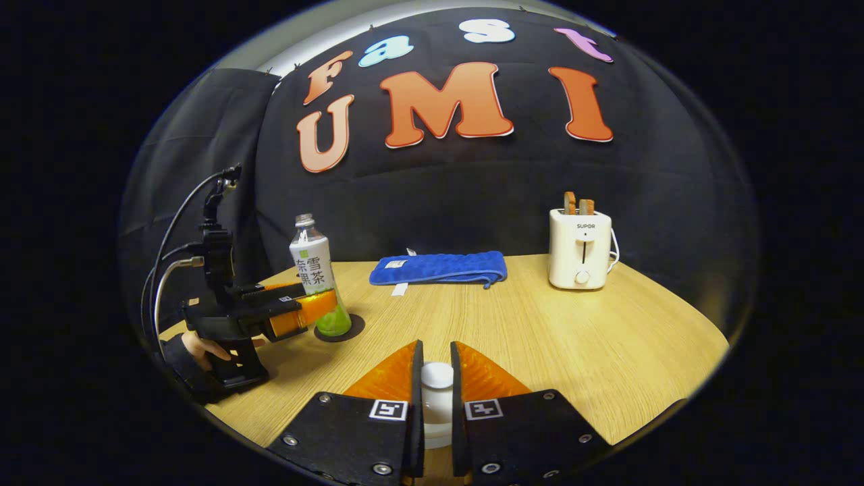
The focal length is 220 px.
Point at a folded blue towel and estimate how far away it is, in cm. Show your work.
Pixel: (439, 268)
Edge pixels: (370, 275), (507, 268)
Size in pixels = sqrt((507 - 370)^2 + (275 - 268)^2) = 137 px
Real size ≈ 36.2 cm
Distance from the camera = focal length * real size / size in pixels = 220 * 36.2 / 137 = 58.1 cm
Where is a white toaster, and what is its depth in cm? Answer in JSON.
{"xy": [581, 248], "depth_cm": 34.0}
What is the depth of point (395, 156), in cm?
60.2
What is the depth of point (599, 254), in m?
0.324
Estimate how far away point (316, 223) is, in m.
0.764
